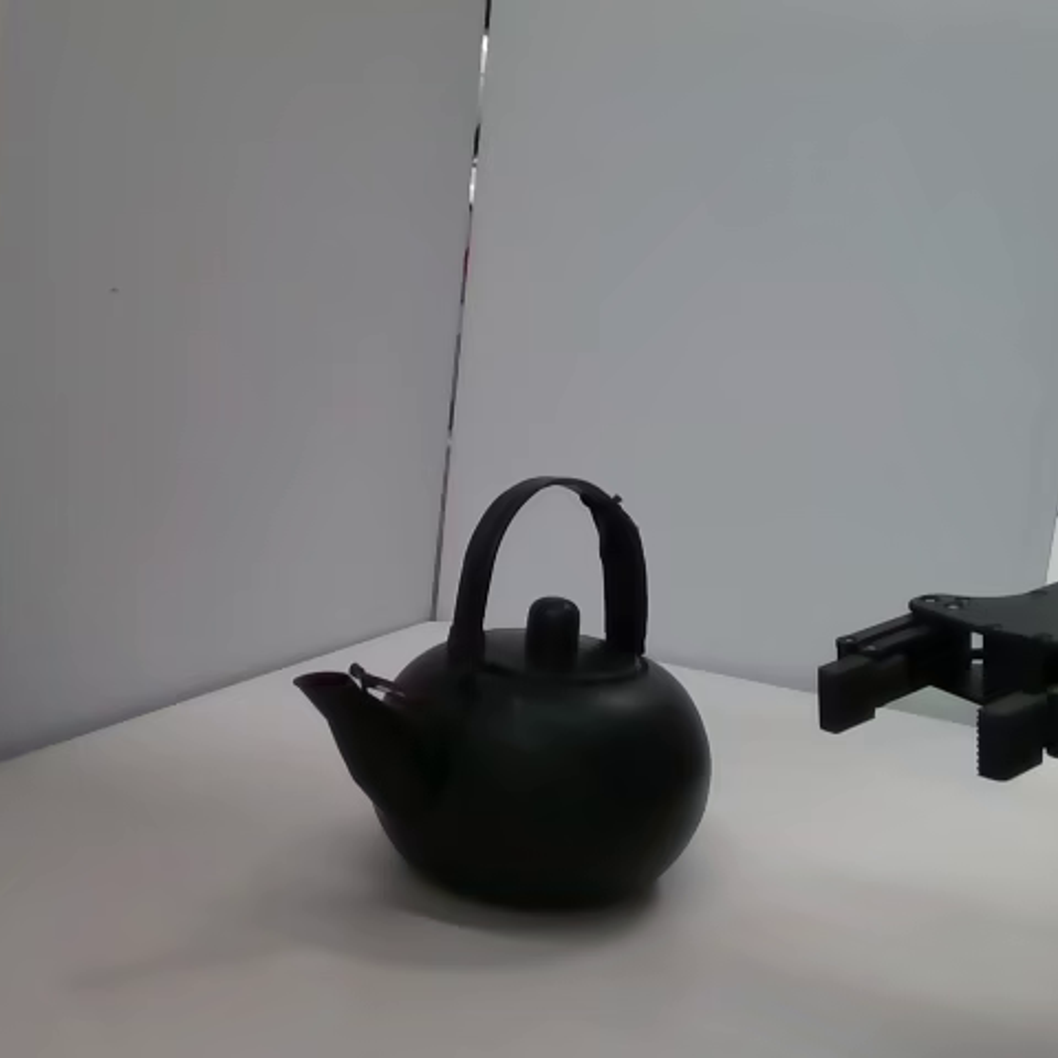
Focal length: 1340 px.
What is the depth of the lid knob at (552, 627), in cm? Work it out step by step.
Real size ≈ 2.9 cm
Endpoints: (552, 598), (552, 671)
Size in pixels = 671 − 598 = 73 px
Distance = focal length × real size ÷ size in pixels = 1340 × 2.9 ÷ 73 = 53.2 cm
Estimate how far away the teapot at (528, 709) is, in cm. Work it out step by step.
Real size ≈ 13.2 cm
Endpoints: (458, 592), (638, 893)
Size in pixels = √((638 − 458)² + (893 − 592)²) = 351 px
Distance = focal length × real size ÷ size in pixels = 1340 × 13.2 ÷ 351 = 50.4 cm
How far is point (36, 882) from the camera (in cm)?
48.3
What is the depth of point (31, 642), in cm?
60.3
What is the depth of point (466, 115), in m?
0.86
